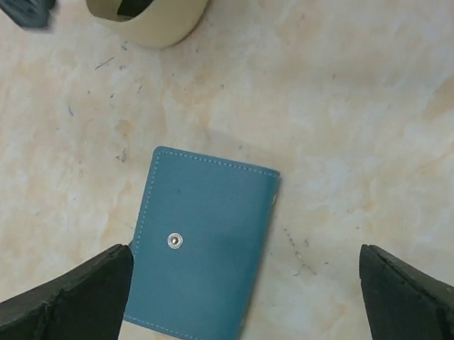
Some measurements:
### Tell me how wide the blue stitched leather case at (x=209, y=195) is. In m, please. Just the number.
0.074

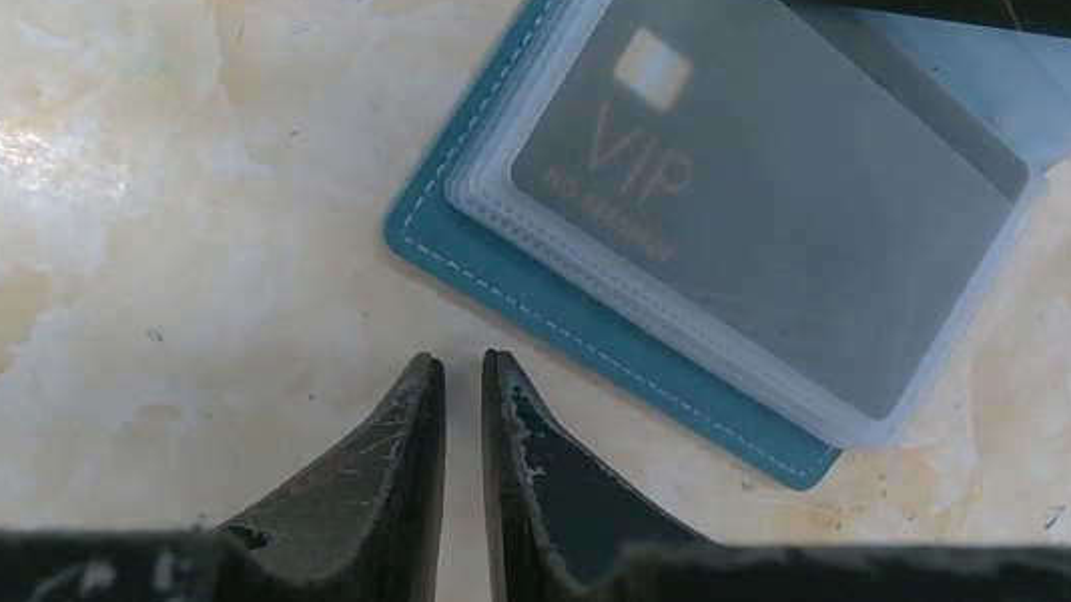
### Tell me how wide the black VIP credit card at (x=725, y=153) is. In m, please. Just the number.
0.051

